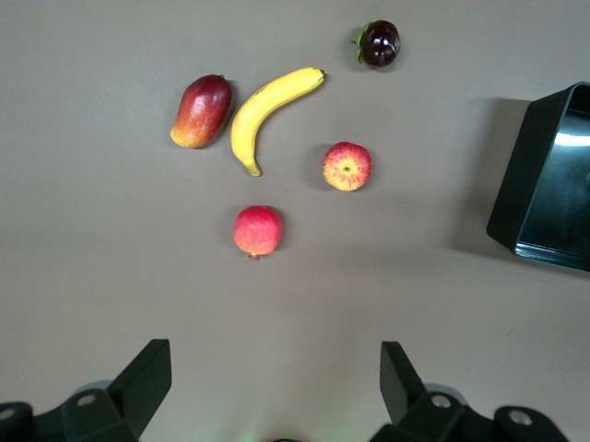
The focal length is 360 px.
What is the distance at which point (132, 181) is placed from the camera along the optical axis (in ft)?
1.975

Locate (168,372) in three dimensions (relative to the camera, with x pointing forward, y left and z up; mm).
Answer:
(151, 55, -63)

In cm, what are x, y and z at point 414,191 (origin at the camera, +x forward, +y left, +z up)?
(58.9, -19.2, 5.5)

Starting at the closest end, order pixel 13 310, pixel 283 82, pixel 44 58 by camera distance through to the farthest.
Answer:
pixel 283 82 < pixel 44 58 < pixel 13 310

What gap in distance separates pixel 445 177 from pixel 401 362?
0.511 metres

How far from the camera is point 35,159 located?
23.58 inches

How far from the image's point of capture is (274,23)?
543 millimetres

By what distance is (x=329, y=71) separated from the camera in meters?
0.555

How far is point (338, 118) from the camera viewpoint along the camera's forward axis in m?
0.569

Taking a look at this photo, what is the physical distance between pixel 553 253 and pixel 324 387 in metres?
0.466

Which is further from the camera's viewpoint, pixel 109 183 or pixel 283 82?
pixel 109 183

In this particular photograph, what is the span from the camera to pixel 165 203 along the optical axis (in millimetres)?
608

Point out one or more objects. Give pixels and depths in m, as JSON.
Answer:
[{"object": "apple", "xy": [346, 167], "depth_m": 0.522}, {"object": "banana", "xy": [262, 110], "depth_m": 0.536}]

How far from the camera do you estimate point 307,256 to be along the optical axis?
2.026 feet

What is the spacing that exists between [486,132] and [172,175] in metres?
0.515

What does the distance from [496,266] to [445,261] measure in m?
0.088

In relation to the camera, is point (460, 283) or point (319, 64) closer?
point (319, 64)

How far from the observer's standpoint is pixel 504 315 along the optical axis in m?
0.627
